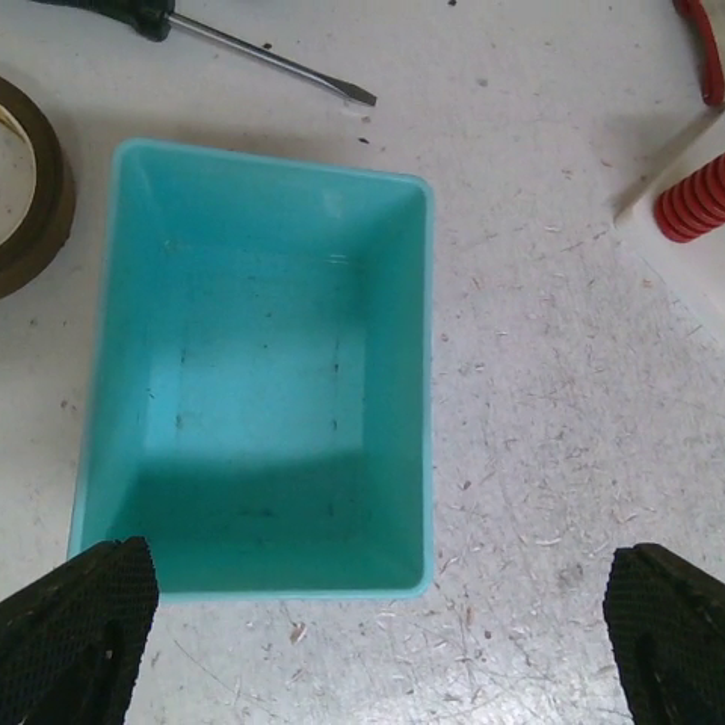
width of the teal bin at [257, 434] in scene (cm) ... 11
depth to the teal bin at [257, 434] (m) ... 0.25
